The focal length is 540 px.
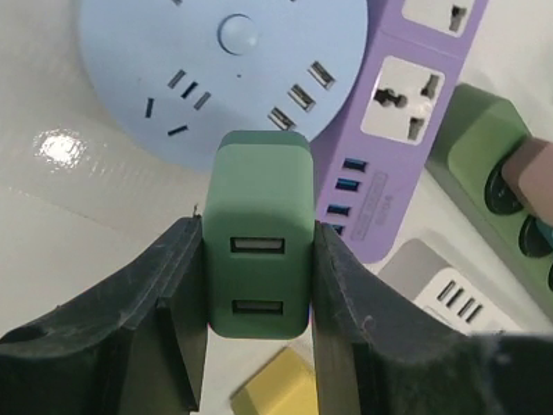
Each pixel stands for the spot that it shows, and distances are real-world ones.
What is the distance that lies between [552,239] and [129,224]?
21.7 cm

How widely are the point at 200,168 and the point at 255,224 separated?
0.09 meters

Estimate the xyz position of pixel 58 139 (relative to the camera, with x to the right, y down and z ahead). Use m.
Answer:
(-0.086, -0.027, 0.213)

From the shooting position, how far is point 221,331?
0.458 feet

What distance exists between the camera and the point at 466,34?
0.23 metres

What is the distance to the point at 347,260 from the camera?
0.11 m

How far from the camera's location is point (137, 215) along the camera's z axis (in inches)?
9.41

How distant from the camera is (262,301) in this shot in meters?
0.14

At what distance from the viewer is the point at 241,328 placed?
0.459ft

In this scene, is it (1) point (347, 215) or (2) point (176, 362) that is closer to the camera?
(2) point (176, 362)

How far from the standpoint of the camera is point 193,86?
195mm

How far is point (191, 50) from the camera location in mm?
189

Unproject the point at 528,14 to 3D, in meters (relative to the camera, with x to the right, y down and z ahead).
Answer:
(0.131, -0.100, 0.273)

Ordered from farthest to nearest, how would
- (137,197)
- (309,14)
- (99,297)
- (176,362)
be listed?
(137,197) → (309,14) → (176,362) → (99,297)

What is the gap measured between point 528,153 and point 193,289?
0.643 ft

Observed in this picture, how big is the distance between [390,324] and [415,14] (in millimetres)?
169

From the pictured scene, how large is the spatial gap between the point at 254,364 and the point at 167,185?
11.9cm

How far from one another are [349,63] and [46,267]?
15.4 centimetres

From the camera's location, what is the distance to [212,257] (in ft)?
0.43

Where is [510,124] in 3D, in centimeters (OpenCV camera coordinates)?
(11.4, -4.0, 26.0)

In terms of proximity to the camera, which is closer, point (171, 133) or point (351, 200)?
point (171, 133)

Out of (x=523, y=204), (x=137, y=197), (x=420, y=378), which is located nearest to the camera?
(x=420, y=378)

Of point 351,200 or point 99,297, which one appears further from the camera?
point 351,200
